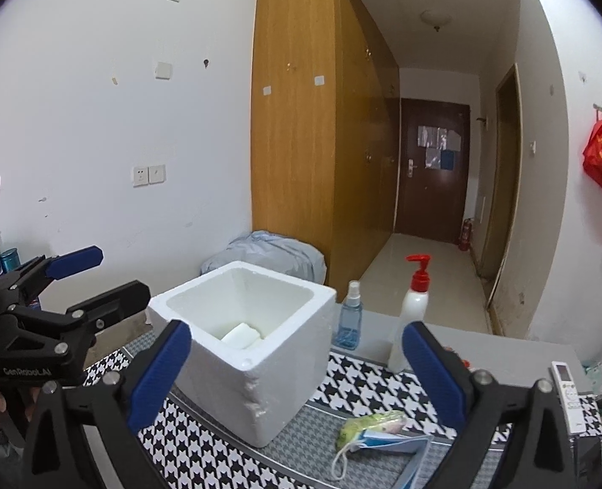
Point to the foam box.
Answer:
(249, 341)

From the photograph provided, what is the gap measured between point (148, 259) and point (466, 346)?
128.9cm

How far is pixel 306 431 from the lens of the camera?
279mm

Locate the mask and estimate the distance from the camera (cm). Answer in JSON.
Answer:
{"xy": [385, 446], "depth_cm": 21.2}

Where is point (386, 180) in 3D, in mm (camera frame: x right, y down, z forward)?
(961, -720, 2764)

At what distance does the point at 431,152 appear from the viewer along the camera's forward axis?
3190 mm

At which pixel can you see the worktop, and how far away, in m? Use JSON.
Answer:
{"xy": [380, 388], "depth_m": 0.349}

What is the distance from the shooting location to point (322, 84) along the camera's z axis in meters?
1.27

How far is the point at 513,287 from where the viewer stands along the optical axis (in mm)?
1304

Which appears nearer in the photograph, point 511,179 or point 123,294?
point 123,294

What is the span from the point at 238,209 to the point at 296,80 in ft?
2.94

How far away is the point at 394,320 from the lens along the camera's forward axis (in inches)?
20.60

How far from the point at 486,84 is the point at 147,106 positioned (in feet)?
11.51

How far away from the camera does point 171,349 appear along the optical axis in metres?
0.09

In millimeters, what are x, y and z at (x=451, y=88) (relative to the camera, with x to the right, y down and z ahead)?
(2150, -2221, 2734)

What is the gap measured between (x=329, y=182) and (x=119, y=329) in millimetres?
1362

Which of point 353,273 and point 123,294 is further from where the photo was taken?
point 353,273

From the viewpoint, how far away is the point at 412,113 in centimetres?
314.3

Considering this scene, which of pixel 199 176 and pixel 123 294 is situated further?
pixel 199 176

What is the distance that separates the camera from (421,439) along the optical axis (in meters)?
0.21
